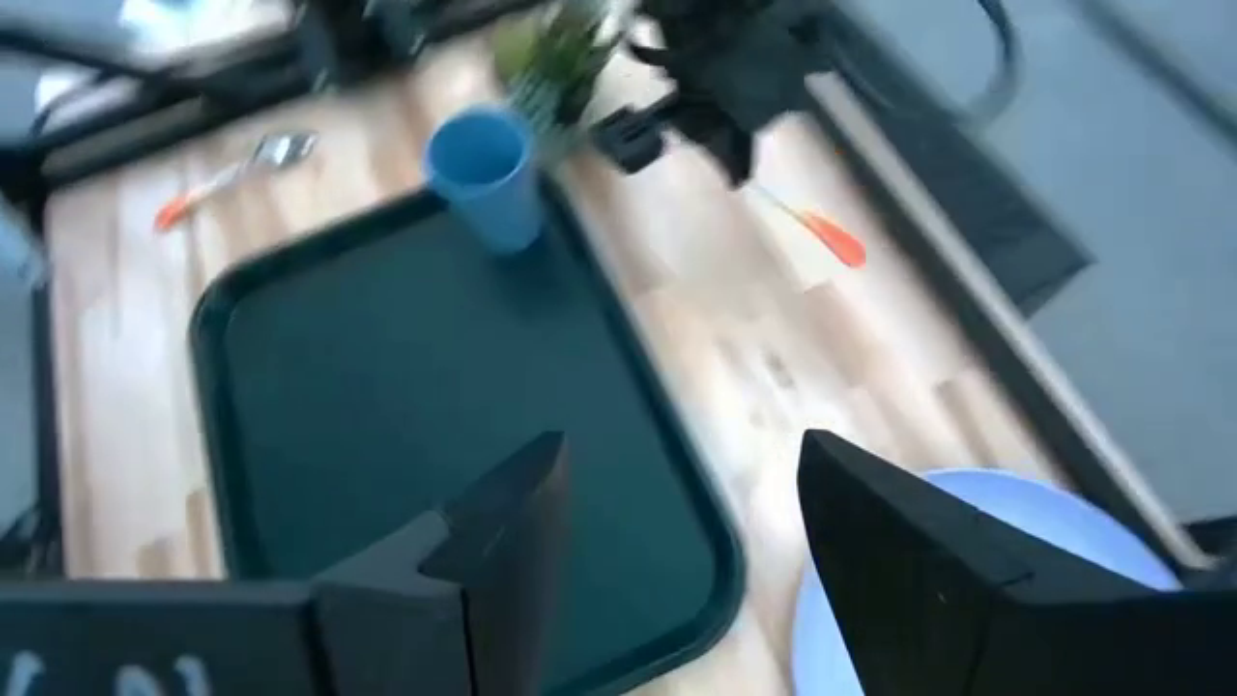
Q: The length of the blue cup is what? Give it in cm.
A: around 11.7 cm
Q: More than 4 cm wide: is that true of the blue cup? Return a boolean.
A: true
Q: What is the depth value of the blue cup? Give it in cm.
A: around 52.3 cm
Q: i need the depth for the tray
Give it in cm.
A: around 53.7 cm
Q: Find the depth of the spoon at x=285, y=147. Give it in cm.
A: around 64.5 cm
